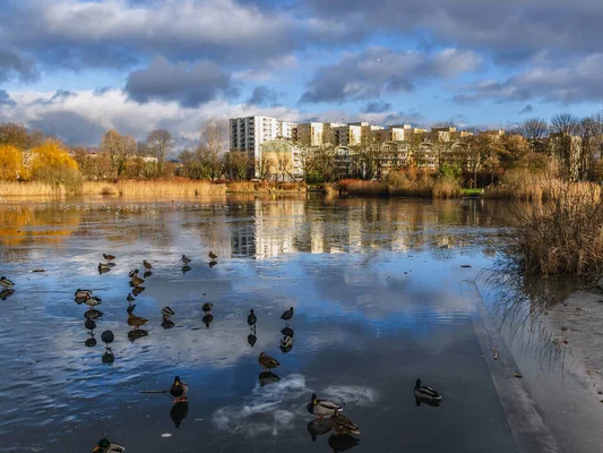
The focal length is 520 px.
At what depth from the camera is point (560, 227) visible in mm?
12944

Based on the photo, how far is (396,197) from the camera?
186 feet

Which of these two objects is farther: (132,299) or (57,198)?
(57,198)

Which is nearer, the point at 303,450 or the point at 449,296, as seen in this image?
the point at 303,450

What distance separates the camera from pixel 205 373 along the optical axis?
258 inches

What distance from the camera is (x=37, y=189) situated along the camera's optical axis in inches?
2205

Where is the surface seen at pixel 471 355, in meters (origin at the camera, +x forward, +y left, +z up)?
(7.27, -2.37, -1.79)

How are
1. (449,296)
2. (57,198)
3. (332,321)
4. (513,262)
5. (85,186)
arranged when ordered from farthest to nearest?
(85,186), (57,198), (513,262), (449,296), (332,321)

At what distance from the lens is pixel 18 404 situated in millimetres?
5691

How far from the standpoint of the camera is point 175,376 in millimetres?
6308

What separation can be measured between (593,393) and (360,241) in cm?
1351

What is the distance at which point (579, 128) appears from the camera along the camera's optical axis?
6835cm

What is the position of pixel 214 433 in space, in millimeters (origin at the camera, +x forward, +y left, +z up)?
(5100, 849, -2012)

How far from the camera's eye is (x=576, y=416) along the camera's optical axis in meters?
5.48

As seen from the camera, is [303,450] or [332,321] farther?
[332,321]

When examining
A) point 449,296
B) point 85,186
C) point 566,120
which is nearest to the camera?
point 449,296

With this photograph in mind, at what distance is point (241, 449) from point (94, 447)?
1350 millimetres

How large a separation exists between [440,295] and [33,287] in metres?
8.70

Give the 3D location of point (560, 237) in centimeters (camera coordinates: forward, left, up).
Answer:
(1302, -648, -27)

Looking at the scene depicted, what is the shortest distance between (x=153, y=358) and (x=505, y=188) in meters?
47.2

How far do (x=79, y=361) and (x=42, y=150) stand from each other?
67.5 m

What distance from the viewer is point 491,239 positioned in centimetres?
2021

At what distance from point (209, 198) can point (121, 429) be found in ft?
173
